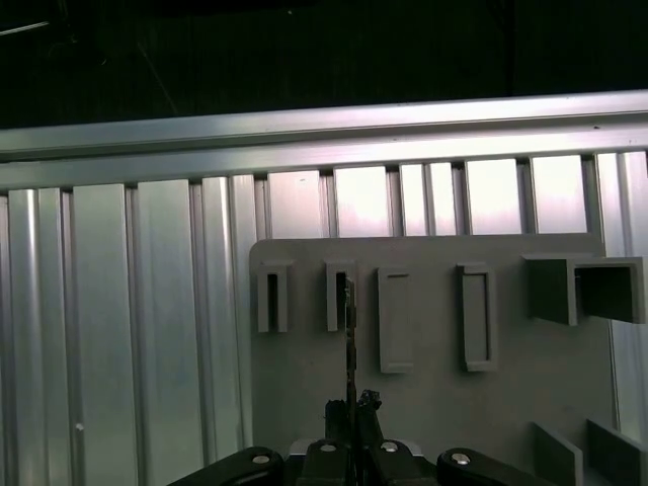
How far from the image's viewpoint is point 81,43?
1035 millimetres

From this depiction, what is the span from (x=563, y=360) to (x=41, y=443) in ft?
1.019

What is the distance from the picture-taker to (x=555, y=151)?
0.785ft

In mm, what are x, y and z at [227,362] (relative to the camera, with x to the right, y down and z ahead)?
(-56, 67, 236)

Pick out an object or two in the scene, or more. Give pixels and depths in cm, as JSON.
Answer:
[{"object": "grey fixture plate", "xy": [425, 405], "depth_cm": 22.9}]

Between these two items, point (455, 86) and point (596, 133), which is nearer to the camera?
point (596, 133)

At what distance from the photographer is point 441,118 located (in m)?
0.239

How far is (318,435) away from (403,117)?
192 millimetres

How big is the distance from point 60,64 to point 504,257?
122.6 centimetres

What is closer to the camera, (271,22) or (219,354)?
(219,354)

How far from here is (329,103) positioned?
3.397 ft

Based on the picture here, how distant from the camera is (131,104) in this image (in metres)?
1.032

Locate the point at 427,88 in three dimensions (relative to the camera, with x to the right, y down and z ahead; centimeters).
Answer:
(27.3, -41.5, 103.8)

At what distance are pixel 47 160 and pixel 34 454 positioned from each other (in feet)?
0.577

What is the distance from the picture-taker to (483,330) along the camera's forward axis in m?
0.220

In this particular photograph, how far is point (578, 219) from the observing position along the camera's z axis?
0.238 m

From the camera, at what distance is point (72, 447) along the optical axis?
23.6 cm
